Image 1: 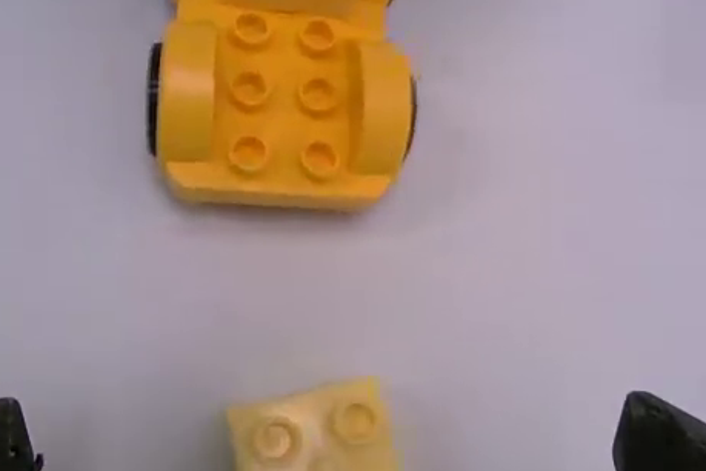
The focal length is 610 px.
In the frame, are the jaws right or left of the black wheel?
right

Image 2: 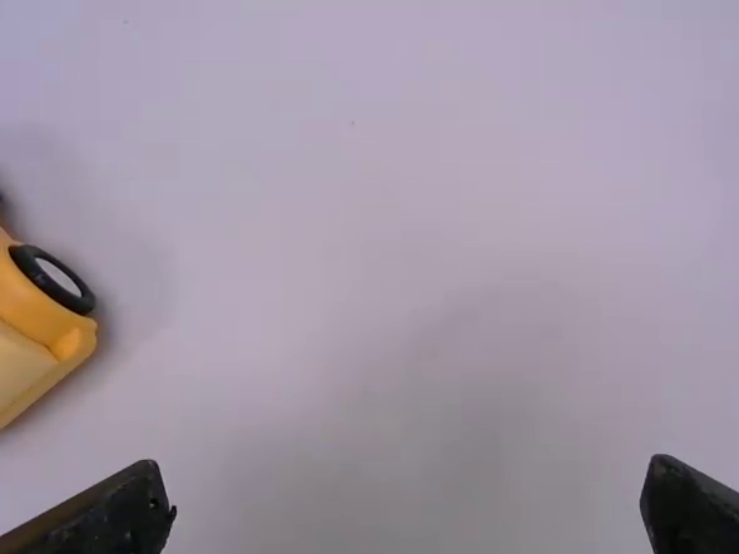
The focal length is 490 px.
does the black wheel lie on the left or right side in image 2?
left

